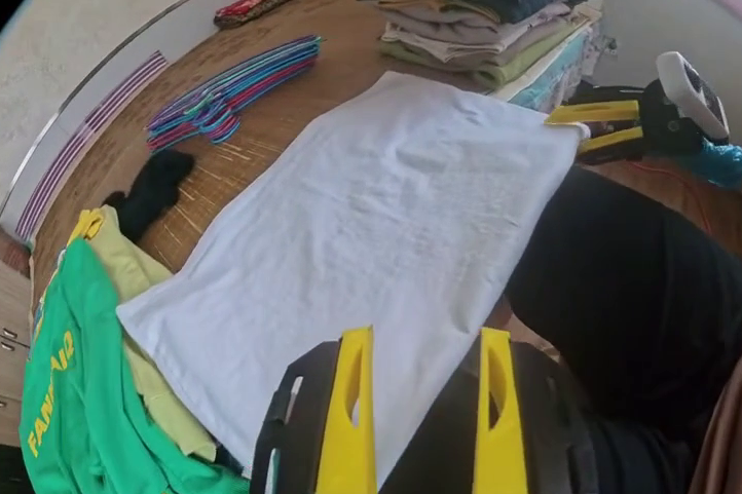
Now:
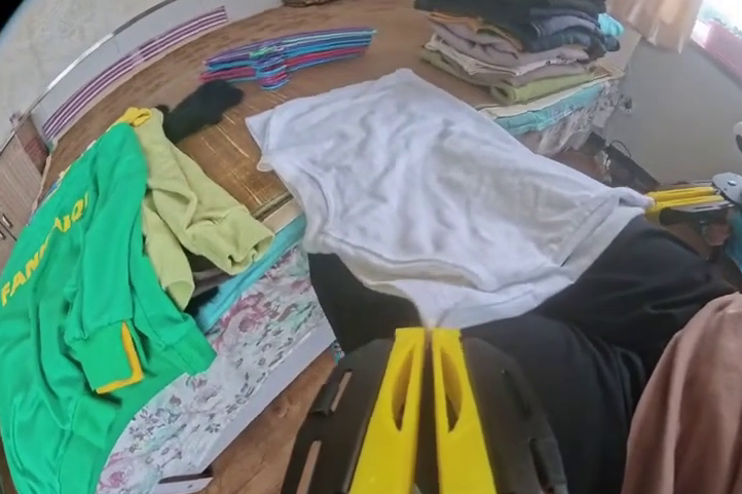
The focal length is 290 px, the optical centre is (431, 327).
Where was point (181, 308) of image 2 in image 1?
[211, 462]
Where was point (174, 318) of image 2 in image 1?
[209, 477]
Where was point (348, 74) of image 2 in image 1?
[303, 97]
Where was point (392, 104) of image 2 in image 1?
[363, 129]
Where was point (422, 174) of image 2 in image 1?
[427, 233]
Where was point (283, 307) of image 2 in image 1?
hidden
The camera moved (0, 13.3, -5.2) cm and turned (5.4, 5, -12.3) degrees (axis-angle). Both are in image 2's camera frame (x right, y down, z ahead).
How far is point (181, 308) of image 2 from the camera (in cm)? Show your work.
In image 1: (211, 462)
Lens distortion: too large to triangulate
Estimated depth: about 26.0 cm
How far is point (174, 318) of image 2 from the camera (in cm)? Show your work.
In image 1: (209, 477)
Lens distortion: too large to triangulate
Estimated depth: about 24.6 cm
